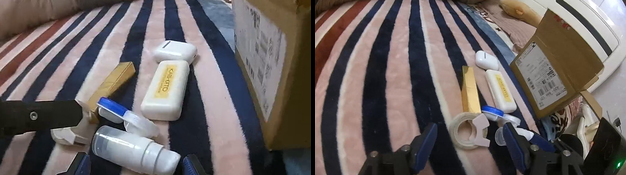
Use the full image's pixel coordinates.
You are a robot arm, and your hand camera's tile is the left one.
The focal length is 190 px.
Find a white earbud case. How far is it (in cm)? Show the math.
Position in the image: (173, 50)
Edge pixels: (154, 50), (197, 52)
Size in pixels = sqrt((197 - 154)^2 + (52 - 50)^2) = 43 px
Actual size ≈ 5.4 cm
Distance = focal length * actual size / size in pixels = 190 * 5.4 / 43 = 23.9 cm
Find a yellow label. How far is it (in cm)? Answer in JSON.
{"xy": [165, 90], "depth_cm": 17.0}
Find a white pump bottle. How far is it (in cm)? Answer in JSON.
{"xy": [134, 150], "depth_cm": 12.6}
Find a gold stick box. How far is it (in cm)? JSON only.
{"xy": [114, 81], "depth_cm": 19.8}
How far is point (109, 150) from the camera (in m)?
0.134
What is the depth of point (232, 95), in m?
0.169
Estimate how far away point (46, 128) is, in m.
0.110
